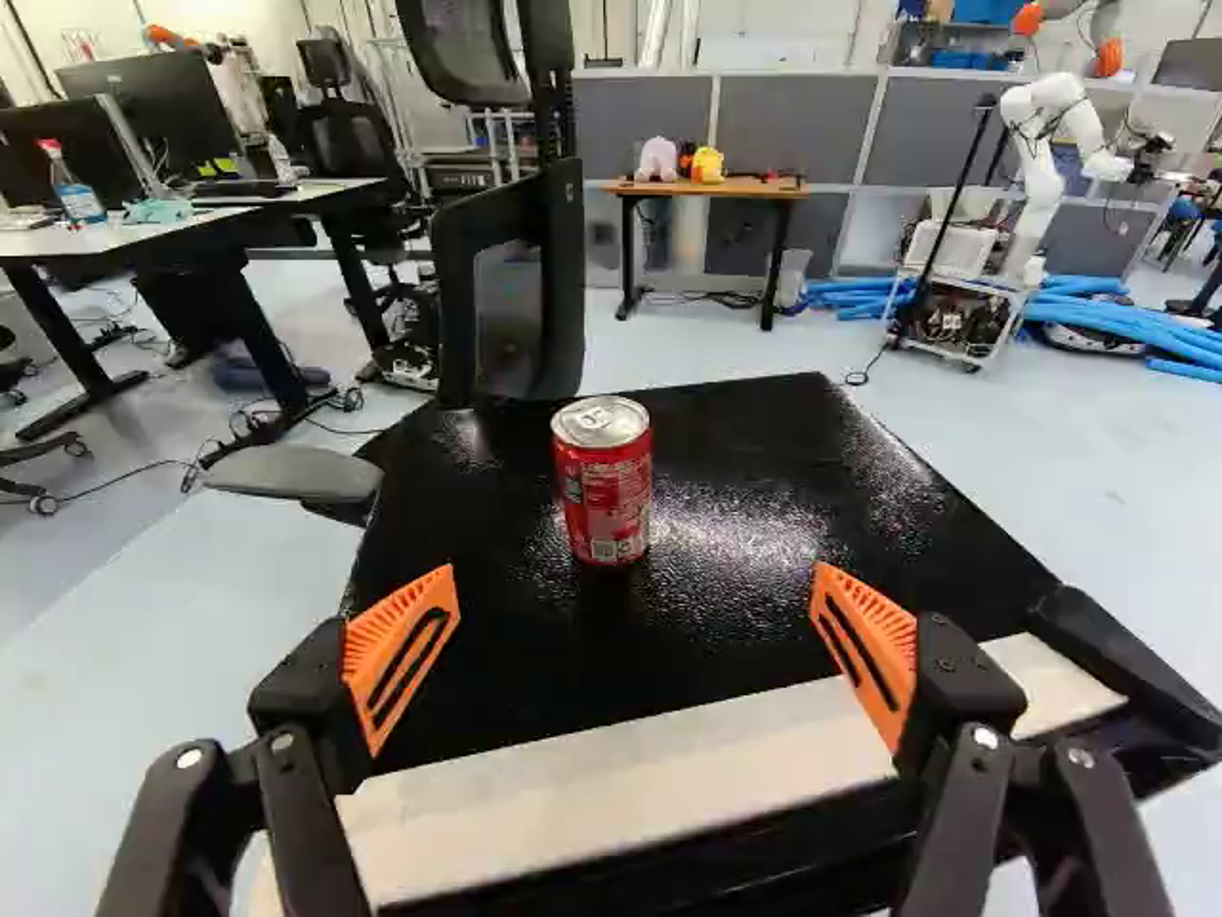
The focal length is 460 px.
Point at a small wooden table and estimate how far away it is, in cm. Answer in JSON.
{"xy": [705, 188], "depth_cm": 224.1}
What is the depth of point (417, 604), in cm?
15.4
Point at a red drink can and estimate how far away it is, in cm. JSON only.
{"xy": [604, 482], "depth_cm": 25.7}
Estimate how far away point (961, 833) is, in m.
0.086
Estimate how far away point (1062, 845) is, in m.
0.093
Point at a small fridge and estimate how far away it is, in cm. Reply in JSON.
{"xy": [726, 430], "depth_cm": 44.2}
